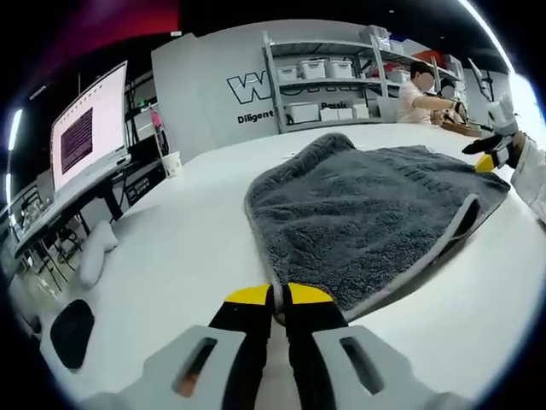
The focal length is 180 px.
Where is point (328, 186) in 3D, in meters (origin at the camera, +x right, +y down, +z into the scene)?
(0.071, -0.025, 0.238)

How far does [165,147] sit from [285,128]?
168.9 cm

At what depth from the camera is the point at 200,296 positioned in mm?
126

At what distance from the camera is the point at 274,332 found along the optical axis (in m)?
0.09

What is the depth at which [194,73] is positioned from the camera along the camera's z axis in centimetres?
191.5

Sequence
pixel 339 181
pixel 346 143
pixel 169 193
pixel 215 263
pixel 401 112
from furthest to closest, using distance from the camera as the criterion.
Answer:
pixel 401 112, pixel 169 193, pixel 346 143, pixel 339 181, pixel 215 263

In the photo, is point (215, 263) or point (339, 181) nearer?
point (215, 263)

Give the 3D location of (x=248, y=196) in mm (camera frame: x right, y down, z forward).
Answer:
(-41, -12, 264)

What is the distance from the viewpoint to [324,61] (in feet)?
5.64

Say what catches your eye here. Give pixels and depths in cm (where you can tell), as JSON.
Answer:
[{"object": "white table", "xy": [170, 248], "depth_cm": 19.5}, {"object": "person", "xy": [422, 90]}, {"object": "grey fluffy towel", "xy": [368, 205], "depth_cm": 17.8}, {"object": "monitor", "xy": [85, 128]}, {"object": "paper cup", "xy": [173, 162], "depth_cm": 56.9}]

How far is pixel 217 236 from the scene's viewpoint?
0.20 metres

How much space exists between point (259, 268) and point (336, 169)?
202mm

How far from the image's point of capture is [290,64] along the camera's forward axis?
6.781ft

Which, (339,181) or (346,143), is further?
(346,143)

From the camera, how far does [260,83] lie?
2.21 metres

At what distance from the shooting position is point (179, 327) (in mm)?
99

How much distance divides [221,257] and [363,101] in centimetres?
304.7

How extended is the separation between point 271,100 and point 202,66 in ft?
3.97
